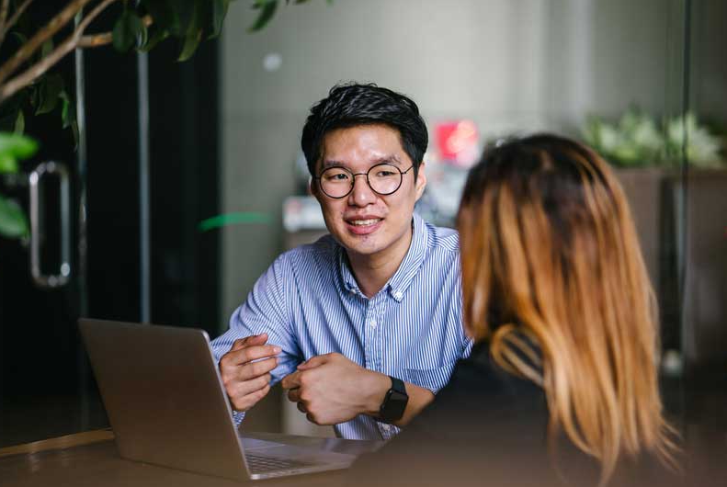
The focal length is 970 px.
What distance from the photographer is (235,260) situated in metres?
4.05

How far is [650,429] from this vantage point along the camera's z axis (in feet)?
3.65

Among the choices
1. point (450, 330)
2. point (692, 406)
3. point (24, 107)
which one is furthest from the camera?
point (692, 406)

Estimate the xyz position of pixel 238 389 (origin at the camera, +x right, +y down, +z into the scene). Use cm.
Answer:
(-20, 23, 152)

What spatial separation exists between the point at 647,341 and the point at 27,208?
338cm

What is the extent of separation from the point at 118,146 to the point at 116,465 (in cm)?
294

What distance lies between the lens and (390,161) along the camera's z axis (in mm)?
1934

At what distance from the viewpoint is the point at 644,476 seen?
111 centimetres

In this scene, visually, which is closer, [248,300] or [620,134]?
[248,300]

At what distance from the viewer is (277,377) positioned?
82.2 inches

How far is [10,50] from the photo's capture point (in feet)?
13.1

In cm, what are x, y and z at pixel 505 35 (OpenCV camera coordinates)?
(57, -84, 393)

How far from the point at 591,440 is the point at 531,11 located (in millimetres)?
3134

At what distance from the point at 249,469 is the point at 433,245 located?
832 millimetres

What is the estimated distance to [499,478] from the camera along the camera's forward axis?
43.8 inches

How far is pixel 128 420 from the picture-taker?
1350 mm

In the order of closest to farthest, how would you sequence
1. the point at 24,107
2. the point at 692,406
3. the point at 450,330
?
the point at 24,107, the point at 450,330, the point at 692,406

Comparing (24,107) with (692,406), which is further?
(692,406)

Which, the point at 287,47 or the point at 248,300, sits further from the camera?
the point at 287,47

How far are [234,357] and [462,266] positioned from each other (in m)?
0.52

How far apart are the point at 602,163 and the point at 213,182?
307cm

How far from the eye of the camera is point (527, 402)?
1.07m

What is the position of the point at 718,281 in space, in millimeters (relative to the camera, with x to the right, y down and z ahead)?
(1286, 138, 3486)
